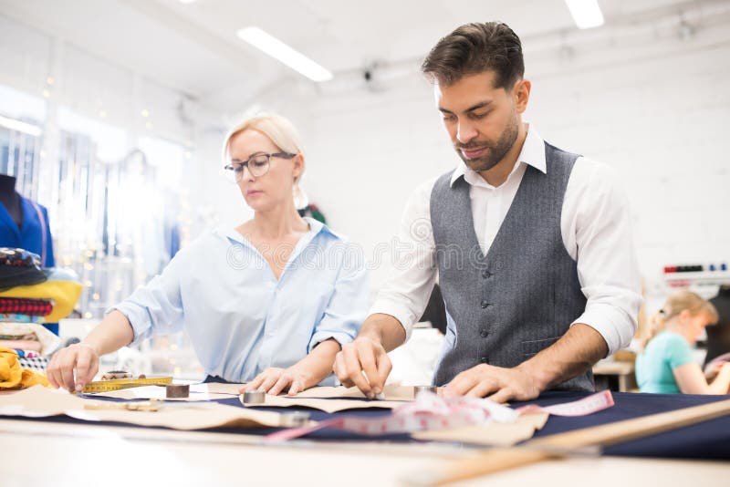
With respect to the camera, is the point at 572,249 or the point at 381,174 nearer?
the point at 572,249

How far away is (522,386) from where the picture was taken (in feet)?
3.53

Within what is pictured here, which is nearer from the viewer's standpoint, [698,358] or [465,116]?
[465,116]

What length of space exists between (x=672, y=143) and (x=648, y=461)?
4955 millimetres

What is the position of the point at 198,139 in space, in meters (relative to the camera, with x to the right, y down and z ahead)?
(-1.68, -1.05, 6.45)

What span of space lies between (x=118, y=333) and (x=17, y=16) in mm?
4260

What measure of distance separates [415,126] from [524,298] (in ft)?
15.4

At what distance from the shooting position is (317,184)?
635 centimetres

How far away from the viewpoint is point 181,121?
6258 mm

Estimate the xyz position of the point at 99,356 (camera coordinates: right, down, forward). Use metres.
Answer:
(-0.57, 0.24, 1.38)

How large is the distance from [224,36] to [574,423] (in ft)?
17.7

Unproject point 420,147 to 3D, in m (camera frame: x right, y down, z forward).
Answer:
(0.51, -0.89, 5.92)

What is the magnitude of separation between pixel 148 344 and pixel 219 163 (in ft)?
6.20

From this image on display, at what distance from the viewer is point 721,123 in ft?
15.7

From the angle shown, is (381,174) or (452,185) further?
(381,174)

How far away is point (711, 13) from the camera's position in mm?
4680

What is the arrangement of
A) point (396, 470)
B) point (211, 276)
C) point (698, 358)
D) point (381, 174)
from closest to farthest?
point (396, 470) → point (211, 276) → point (698, 358) → point (381, 174)

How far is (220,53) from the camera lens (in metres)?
5.61

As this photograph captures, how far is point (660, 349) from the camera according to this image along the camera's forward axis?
11.2ft

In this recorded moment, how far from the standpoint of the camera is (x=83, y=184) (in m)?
5.21

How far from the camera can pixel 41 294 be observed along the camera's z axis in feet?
5.99

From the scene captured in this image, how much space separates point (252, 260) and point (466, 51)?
788mm

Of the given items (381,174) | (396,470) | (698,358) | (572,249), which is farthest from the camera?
(381,174)
